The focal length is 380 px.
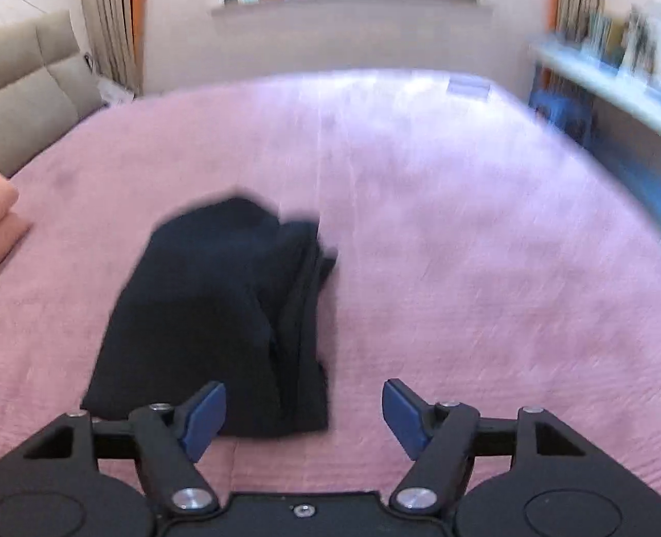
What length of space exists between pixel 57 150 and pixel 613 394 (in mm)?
1696

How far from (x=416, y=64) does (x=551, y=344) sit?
2.051 m

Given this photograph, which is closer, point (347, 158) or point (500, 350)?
point (500, 350)

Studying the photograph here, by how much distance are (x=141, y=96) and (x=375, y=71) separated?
1.458 meters

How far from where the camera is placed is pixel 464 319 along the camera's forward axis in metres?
0.433

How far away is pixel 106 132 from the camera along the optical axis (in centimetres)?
118.9

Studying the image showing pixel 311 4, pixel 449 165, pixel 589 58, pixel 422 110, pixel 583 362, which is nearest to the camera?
pixel 583 362

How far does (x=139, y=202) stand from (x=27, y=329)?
1.187ft

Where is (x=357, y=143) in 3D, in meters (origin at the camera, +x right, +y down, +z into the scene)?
(0.067, -0.295, 0.866)

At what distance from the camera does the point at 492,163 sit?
772mm

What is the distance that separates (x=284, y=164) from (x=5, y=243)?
0.663m

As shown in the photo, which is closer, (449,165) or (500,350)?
(500,350)

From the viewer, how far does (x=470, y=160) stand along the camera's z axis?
78.0cm

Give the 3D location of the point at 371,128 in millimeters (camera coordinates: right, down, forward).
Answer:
(109, -368, 950)

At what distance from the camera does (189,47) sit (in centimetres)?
189.8

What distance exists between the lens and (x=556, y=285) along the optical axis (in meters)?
0.468

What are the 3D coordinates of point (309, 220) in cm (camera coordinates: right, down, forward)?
(-2.7, -6.3, 49.7)

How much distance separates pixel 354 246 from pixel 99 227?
1.663 feet

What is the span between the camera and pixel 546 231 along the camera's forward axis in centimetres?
56.9

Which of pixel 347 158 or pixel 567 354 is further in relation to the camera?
pixel 347 158

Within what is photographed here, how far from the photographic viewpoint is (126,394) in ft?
1.078

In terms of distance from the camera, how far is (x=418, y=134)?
90.4cm

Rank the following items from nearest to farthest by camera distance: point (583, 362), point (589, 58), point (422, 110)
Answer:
point (583, 362) < point (422, 110) < point (589, 58)
